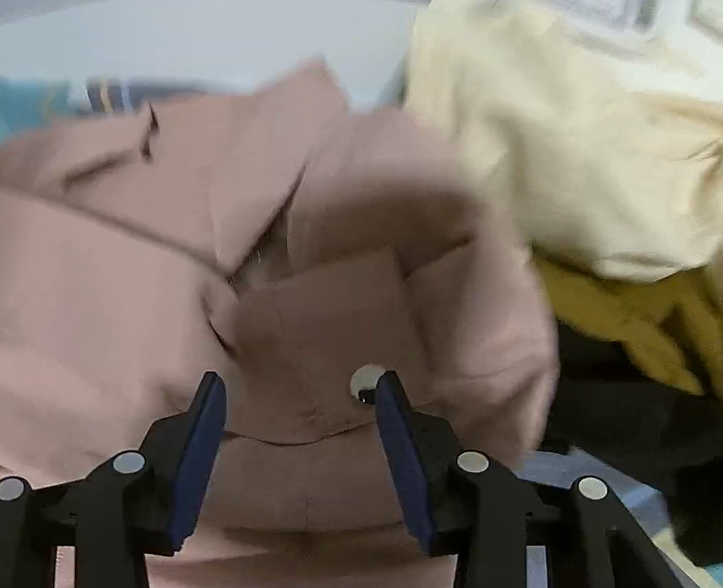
(1) What's the depth to the spot at pixel [130, 284]?
Solution: About 17.0 centimeters
(2) Estimate how far from the lens the spot at pixel [264, 60] is.
Solution: About 26.2 centimeters
(3) camera to the spot at pixel [163, 224] distance pls
Solution: About 22.4 centimeters
(4) depth from camera for the spot at pixel [593, 231]
Solution: About 12.5 centimeters
(5) Distance from camera to the spot at pixel [376, 64]: does it exceed 14 centimeters?
Solution: Yep
(6) Is the spot at pixel [11, 68] nearer the camera than the spot at pixel [272, 207], or is it the reverse?
Solution: The spot at pixel [272, 207]
